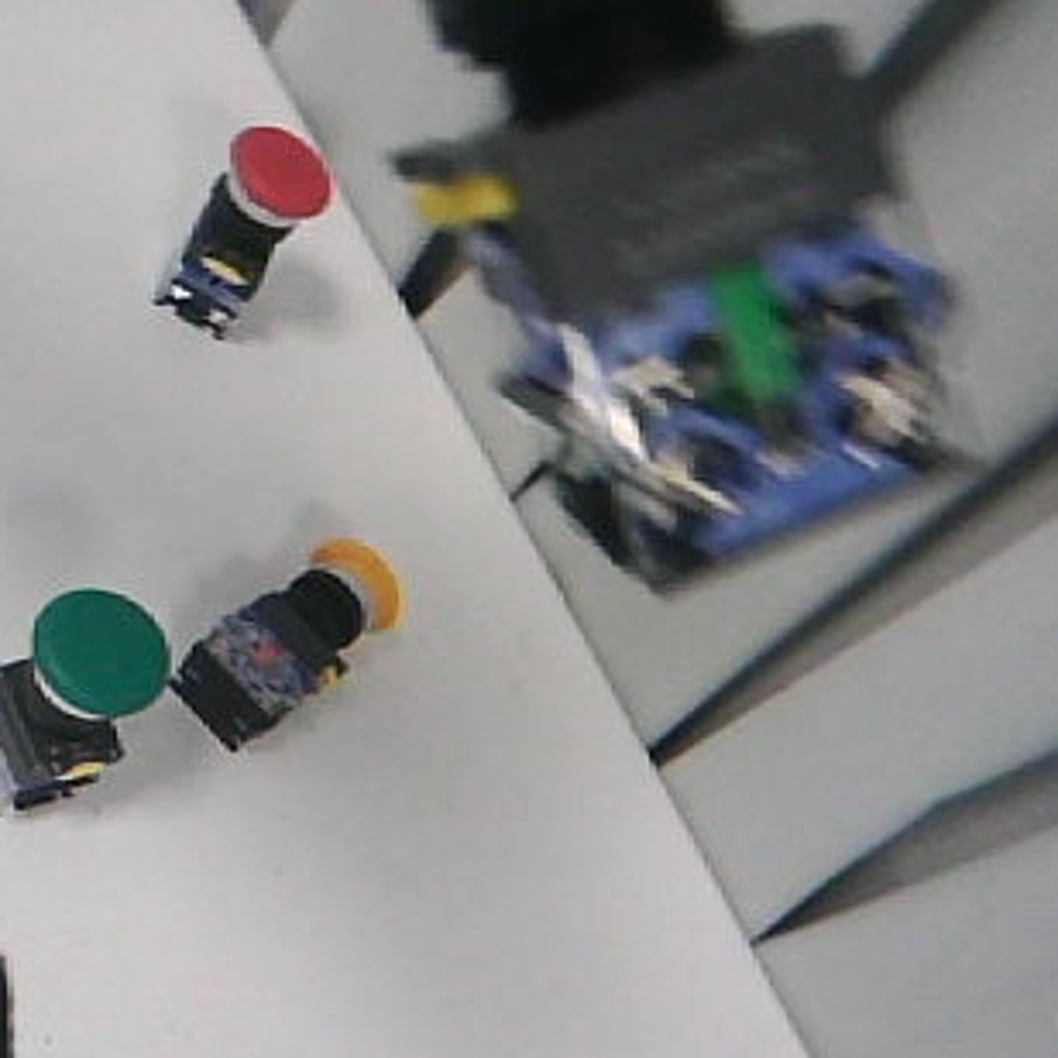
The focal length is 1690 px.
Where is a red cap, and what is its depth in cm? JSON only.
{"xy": [276, 170], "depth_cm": 59.1}
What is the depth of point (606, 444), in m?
0.149
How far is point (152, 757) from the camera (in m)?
0.545
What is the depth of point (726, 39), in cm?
14.5
